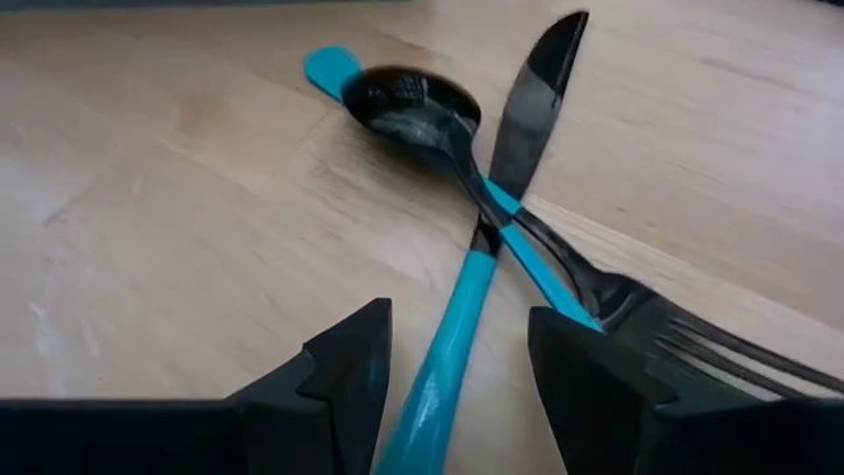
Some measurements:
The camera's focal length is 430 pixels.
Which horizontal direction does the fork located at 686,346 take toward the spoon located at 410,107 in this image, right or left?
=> left
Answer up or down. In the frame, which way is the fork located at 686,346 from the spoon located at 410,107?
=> down
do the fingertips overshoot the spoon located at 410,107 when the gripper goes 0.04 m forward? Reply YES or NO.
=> NO
